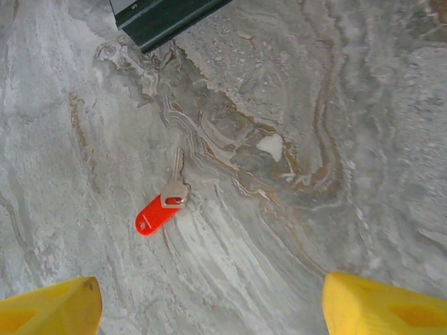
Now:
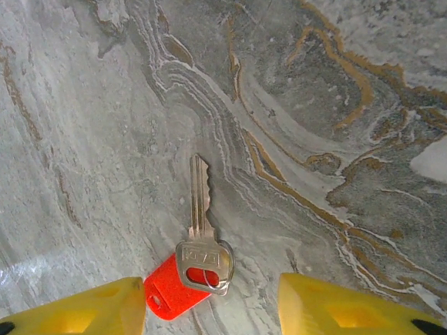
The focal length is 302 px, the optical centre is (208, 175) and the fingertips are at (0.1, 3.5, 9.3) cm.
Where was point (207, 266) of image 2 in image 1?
[177, 195]
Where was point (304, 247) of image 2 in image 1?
[220, 182]
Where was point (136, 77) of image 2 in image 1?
[155, 116]
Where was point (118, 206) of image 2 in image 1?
[130, 176]
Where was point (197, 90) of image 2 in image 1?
[183, 122]
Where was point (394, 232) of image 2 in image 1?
[251, 170]
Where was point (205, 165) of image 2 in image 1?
[182, 152]
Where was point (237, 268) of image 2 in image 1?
[191, 197]
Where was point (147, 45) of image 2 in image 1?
[163, 104]
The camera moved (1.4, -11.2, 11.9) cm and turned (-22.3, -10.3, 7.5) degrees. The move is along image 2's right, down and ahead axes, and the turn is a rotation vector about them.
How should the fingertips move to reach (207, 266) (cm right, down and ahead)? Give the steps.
Match in image 1: (177, 195)
Lens distortion: small
With the camera's turn undone = (177, 195) rotated by (22.3, 10.3, -7.5) degrees = (227, 74)
Shift in y = 74 - 266 = -192 px
Pixels from centre = 74 - 175 = -101 px
Depth = (focal length * move down - pixels from centre * move ahead) / shift = (302 * (-11.2) - (-101) * 11.9) / (-192) = (-3382.4 - (-1201.9)) / (-192) = -2180.5 / (-192) = 11.4 cm
Right of the camera = (x - centre x) * depth / focal length = (207 - 208) * 11.4 / 302 = 0.0 cm
Down from the camera = (y - centre y) * depth / focal length = (266 - 175) * 11.4 / 302 = 3.4 cm
From the fingertips = (right, down, depth) - fingertips = (0.0, 3.4, 11.4) - (0.1, 3.5, 9.3) = (-0.1, -0.1, 2.1) cm
Between the fingers? no
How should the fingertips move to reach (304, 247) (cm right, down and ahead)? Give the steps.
Match in image 1: (220, 182)
Lens distortion: small
With the camera's turn undone = (220, 182) rotated by (22.3, 10.3, -7.5) degrees = (271, 52)
Shift in y = 52 - 247 = -195 px
Pixels from centre = 52 - 175 = -123 px
Depth = (focal length * move down - pixels from centre * move ahead) / shift = (302 * (-11.2) - (-123) * 11.9) / (-195) = (-3382.4 - (-1463.7)) / (-195) = -1918.7 / (-195) = 9.8 cm
Right of the camera = (x - centre x) * depth / focal length = (304 - 208) * 9.8 / 302 = 3.1 cm
Down from the camera = (y - centre y) * depth / focal length = (247 - 175) * 9.8 / 302 = 2.3 cm
From the fingertips = (right, down, depth) - fingertips = (3.1, 2.3, 9.8) - (0.1, 3.5, 9.3) = (3.0, -1.2, 0.5) cm
Between the fingers? maybe
